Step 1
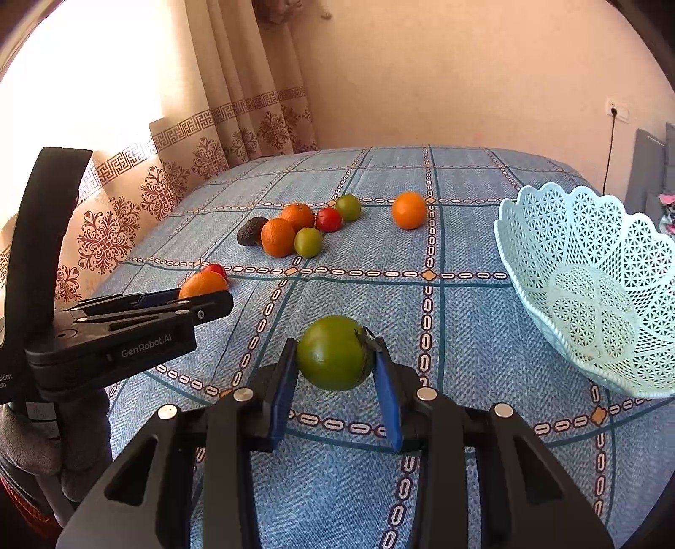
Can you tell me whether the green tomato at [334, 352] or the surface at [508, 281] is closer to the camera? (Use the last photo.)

The green tomato at [334, 352].

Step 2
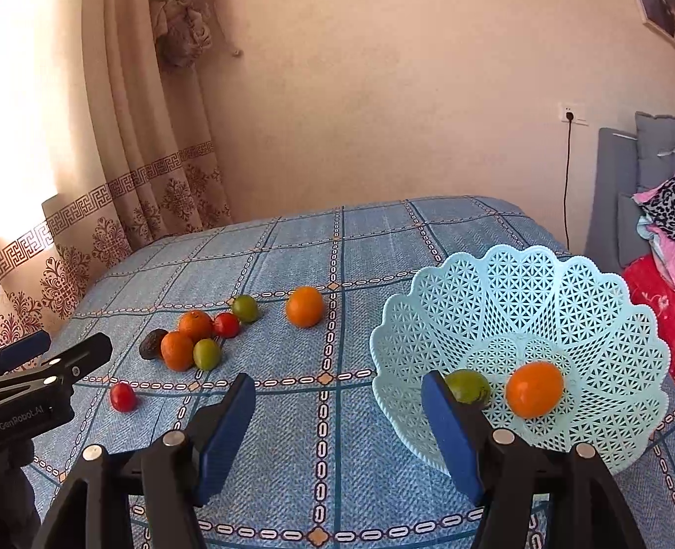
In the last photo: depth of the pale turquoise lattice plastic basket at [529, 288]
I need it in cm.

Roughly 23.4 cm.

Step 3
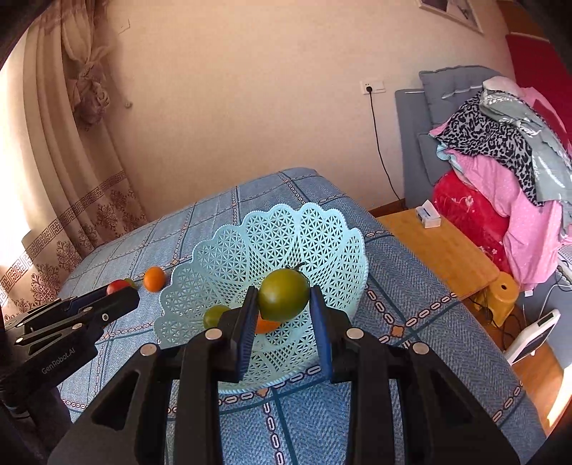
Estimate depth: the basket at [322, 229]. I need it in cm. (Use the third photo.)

Estimated at 23.5 cm.

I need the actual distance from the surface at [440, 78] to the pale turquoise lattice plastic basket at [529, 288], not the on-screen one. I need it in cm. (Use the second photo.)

Estimated: 105.2 cm.

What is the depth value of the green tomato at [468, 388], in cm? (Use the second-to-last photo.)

About 16.7 cm from the camera.

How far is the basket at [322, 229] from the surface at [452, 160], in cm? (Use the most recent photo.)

roughly 120.4 cm

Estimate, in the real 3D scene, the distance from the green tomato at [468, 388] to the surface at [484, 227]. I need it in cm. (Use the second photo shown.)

I'd say 29.0 cm.

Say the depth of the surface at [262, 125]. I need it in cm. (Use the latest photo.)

Roughly 107.3 cm.

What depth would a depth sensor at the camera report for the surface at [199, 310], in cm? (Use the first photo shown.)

14.2 cm.

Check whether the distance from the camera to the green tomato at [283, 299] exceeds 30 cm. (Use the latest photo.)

No

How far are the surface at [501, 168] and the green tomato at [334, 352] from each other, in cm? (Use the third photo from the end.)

Straight line: 41.0 cm.

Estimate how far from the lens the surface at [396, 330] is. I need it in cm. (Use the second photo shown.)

I'd say 21.8 cm.

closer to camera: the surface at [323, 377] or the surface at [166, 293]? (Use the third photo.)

That would be the surface at [323, 377].

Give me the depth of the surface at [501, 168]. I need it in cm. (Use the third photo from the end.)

That's 32.9 cm.

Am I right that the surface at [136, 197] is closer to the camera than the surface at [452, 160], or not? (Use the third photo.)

No

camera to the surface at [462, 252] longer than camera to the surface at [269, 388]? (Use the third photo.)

Yes

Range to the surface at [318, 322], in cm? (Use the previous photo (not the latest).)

Maybe 30.1 cm.

